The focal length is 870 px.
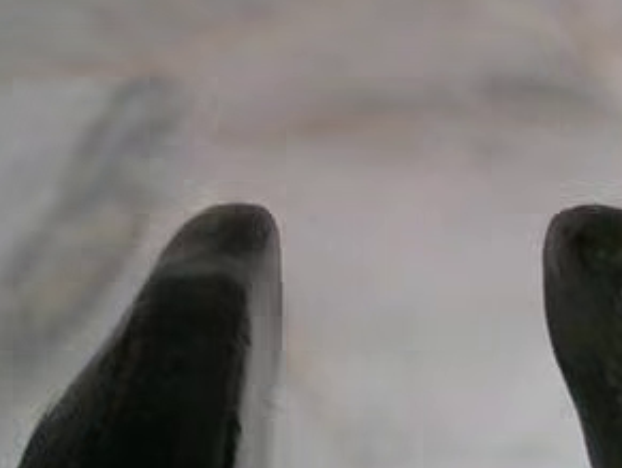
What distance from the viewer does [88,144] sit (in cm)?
66.4

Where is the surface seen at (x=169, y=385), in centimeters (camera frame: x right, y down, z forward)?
(-1.0, 1.1, 6.2)

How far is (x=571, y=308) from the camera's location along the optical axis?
9.3 cm

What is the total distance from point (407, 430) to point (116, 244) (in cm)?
25.8

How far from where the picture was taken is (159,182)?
0.659 m

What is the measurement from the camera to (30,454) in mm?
61

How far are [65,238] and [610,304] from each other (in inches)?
24.19

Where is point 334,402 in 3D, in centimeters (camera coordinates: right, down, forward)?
(1.5, 12.4, 65.1)

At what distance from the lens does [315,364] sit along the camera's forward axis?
65.2cm

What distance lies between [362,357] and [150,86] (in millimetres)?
266

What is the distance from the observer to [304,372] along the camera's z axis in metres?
0.652

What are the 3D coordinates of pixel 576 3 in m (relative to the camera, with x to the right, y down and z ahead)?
(0.216, -0.189, 0.703)

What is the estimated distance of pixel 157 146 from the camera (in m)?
0.663

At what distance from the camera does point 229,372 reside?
2.50 inches

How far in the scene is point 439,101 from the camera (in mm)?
678
